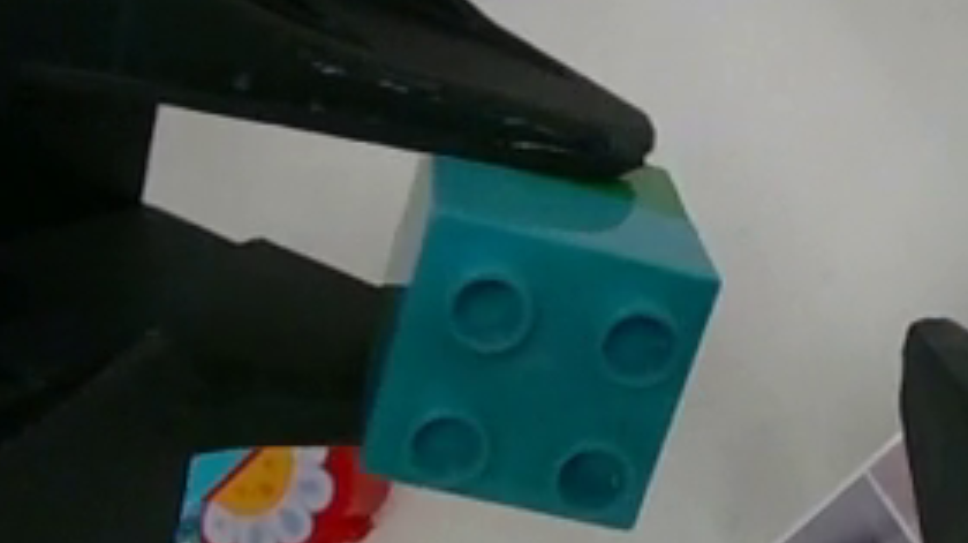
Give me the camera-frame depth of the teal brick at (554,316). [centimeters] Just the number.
14.2
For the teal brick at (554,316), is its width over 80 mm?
No
